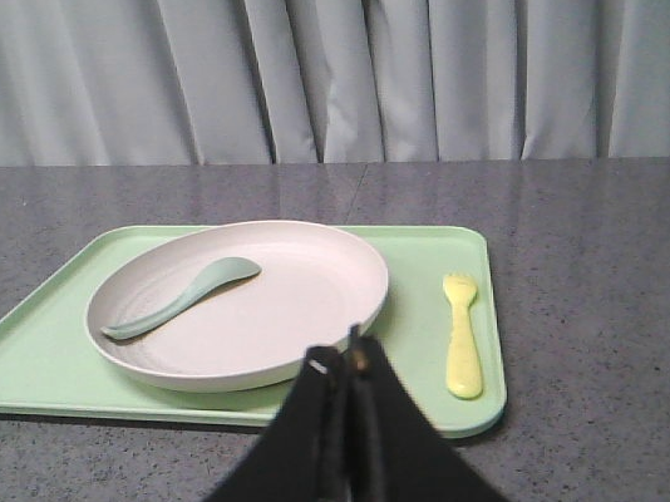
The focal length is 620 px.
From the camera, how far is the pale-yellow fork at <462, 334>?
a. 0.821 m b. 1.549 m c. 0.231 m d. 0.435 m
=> d. 0.435 m
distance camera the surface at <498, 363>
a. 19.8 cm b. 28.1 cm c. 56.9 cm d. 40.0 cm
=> d. 40.0 cm
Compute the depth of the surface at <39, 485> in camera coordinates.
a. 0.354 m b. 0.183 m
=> a. 0.354 m
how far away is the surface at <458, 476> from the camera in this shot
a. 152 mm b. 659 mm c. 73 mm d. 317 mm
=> c. 73 mm
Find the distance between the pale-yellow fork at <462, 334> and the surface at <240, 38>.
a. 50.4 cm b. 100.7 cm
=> a. 50.4 cm
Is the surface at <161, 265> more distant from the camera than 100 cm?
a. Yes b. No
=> b. No
